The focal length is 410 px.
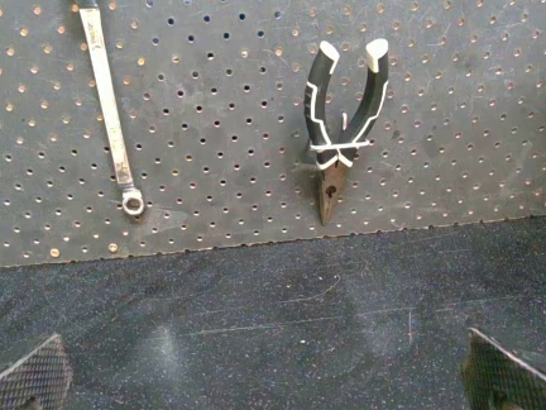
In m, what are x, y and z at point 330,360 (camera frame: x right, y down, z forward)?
(0.038, 0.103, 0.275)

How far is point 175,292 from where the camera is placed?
0.331m

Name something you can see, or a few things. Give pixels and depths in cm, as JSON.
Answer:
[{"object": "wrench", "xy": [105, 91], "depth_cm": 29.9}]

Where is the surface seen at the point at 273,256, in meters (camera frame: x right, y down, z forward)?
(0.000, 0.046, 0.368)

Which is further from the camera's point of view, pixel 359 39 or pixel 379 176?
pixel 379 176

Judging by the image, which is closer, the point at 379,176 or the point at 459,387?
the point at 459,387

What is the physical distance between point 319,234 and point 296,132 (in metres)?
0.103

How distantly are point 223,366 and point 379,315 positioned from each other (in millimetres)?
120

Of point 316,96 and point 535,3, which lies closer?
point 316,96

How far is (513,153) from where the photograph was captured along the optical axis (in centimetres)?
37.8

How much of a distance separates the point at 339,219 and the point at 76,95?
0.807 feet

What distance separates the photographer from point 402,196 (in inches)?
15.08

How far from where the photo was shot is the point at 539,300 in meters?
0.317

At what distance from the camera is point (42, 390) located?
0.088 metres

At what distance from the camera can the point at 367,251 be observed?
0.371m

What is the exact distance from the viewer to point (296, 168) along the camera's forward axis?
1.167ft

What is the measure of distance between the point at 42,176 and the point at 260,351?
0.226 metres

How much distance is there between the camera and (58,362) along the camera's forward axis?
95 millimetres
